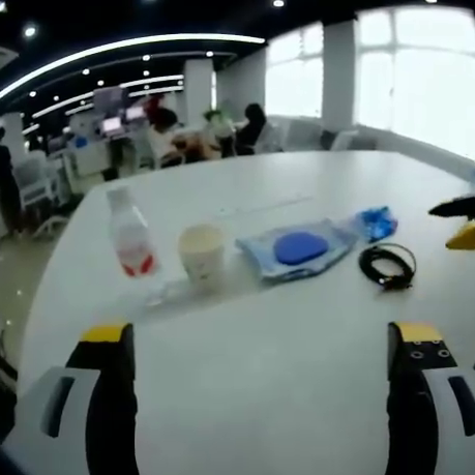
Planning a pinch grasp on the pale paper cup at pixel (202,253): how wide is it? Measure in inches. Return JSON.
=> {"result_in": 2.3}
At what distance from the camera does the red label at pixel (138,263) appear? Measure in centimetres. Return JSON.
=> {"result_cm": 23.8}
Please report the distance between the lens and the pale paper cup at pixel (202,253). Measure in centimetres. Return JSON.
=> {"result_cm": 27.1}
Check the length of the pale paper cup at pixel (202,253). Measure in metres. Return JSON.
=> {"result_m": 0.090}
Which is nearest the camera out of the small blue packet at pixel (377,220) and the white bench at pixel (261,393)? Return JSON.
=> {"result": "white bench"}
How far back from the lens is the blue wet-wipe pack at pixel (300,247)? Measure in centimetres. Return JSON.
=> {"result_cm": 39.2}
